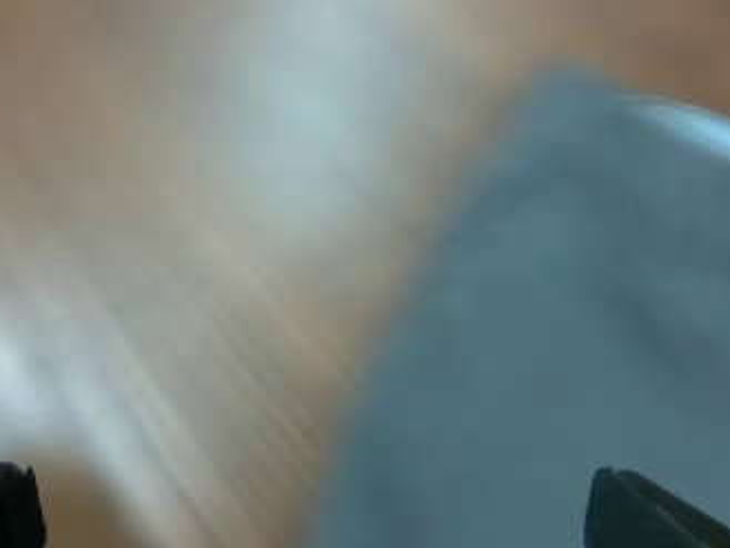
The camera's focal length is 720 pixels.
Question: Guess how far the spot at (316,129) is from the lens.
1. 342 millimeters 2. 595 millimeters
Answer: 1

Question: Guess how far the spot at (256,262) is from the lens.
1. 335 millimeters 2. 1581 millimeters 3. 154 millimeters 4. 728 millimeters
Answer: 1

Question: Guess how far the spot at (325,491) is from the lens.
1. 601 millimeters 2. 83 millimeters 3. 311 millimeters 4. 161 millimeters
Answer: 3

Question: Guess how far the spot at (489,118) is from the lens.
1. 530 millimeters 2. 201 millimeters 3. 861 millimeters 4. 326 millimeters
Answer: 4

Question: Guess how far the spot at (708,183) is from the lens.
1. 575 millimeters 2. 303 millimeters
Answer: 2

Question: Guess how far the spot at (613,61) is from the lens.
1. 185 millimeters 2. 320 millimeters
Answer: 2

